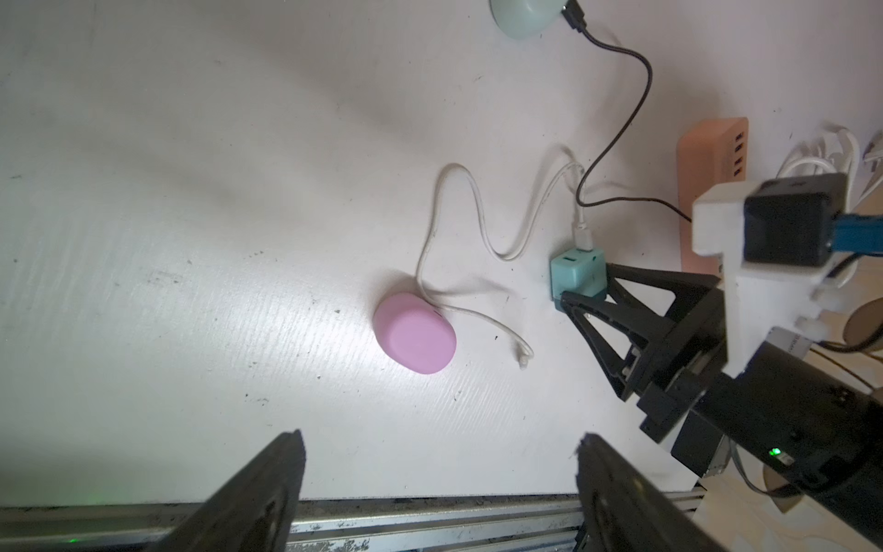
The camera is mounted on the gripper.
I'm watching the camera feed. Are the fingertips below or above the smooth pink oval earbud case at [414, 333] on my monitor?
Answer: below
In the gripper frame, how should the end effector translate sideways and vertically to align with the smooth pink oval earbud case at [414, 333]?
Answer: 1.6 centimeters to the left; 3.1 centimeters down
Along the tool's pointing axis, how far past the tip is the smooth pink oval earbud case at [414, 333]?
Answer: approximately 9.6 centimeters
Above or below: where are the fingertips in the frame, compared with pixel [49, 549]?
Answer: above
